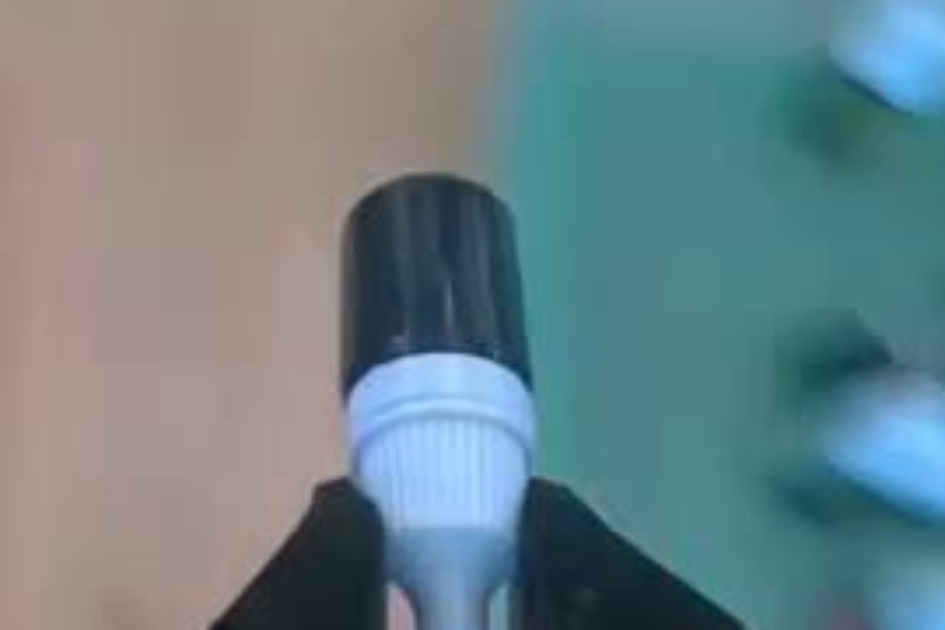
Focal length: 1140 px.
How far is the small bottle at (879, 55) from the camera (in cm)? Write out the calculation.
Actual size ≈ 3.2 cm
Edges: (848, 24), (937, 113)
Apparent size = √((937 − 848)² + (113 − 24)²) = 126 px
Distance = focal length × actual size ÷ apparent size = 1140 × 3.2 ÷ 126 = 29.0 cm
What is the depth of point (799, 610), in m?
0.229
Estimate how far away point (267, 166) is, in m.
0.259
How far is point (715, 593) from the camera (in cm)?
22.9
